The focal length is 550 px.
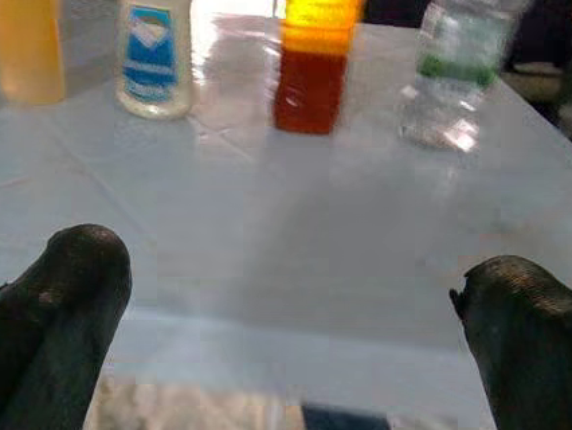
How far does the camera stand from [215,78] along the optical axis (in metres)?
0.533

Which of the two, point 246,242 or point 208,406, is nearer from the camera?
point 246,242

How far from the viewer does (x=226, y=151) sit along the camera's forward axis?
381 mm

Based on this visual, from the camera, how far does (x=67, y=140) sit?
1.206ft

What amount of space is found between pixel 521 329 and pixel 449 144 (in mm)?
364

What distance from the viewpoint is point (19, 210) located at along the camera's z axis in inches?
10.96

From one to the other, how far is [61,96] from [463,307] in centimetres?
40.1

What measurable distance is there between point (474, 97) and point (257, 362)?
0.284 meters

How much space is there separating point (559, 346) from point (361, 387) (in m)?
0.153

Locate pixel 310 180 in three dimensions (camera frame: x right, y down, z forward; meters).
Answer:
(0.015, -0.021, 0.353)

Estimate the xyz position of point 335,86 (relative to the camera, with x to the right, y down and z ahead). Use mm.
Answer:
(35, -92, 405)

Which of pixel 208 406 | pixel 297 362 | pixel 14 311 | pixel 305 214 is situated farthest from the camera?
pixel 208 406

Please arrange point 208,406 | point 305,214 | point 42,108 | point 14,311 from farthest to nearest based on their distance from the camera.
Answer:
point 208,406 → point 42,108 → point 305,214 → point 14,311

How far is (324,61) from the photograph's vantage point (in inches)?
15.62

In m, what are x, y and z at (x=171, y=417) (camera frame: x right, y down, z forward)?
(-0.232, 0.409, 1.060)

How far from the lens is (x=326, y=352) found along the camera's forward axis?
216 millimetres

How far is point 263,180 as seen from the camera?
1.132ft

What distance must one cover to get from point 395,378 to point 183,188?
0.169 metres

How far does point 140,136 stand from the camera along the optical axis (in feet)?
1.266

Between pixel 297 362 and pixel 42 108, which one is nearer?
pixel 297 362

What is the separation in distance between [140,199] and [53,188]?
5.1 cm

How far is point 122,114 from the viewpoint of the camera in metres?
0.420

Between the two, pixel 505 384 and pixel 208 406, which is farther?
pixel 208 406
